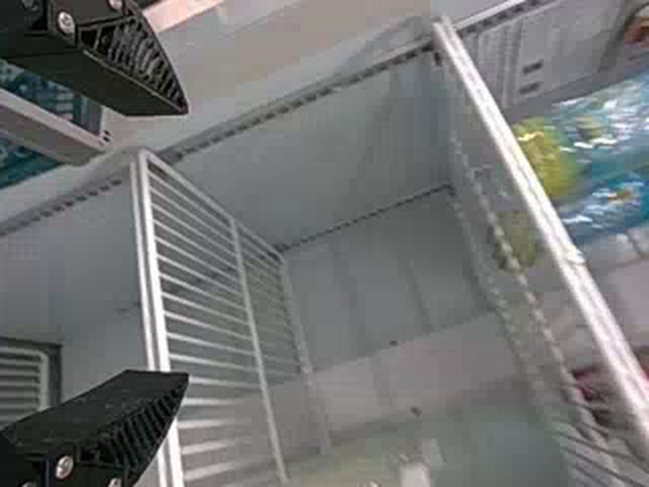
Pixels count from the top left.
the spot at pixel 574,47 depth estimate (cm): 43.5
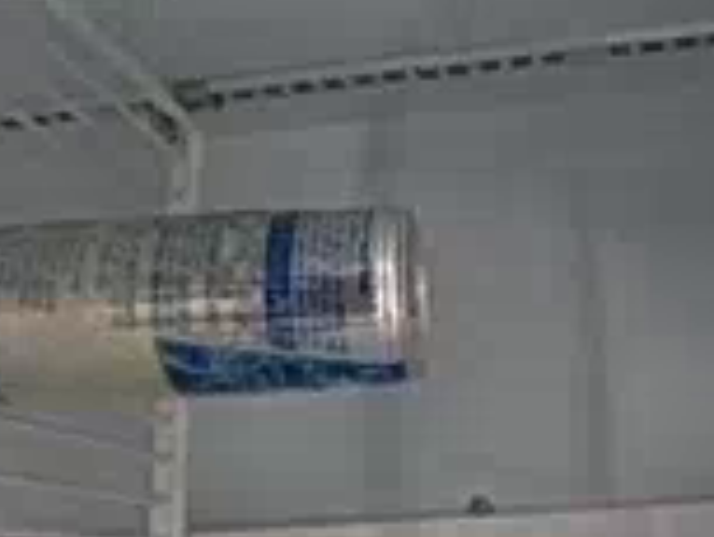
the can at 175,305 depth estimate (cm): 28.4
